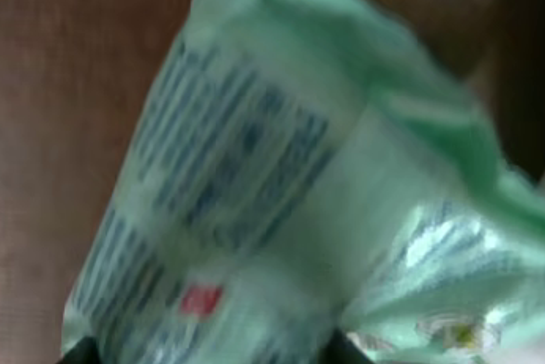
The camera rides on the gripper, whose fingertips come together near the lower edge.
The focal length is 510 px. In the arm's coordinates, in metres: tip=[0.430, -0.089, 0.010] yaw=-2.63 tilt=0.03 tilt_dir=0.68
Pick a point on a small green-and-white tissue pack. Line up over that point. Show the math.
Small green-and-white tissue pack: pixel (322, 210)
Where the gripper would land: (212, 359)
Error right in the picture ≈ 0.017 m
Error up in the picture ≈ 0.034 m
Picture right, in the arm's axes = (cos(yaw), sin(yaw)) = (cos(-2.63), sin(-2.63)) = (-0.872, -0.490)
Picture up, in the arm's axes = (-sin(yaw), cos(yaw)) = (0.490, -0.872)
Move = error right · picture right + error up · picture up = 0.017 · (-0.872, -0.490) + 0.034 · (0.490, -0.872) = (0.002, -0.038) m
Goal = tip + move = (0.430, -0.089) + (0.002, -0.038) = (0.432, -0.127) m
Distance to move = √(0.002² + (-0.038)²) = 0.038 m
Already lined up (within 0.02 m)? 0.038 ≥ 0.02, so no
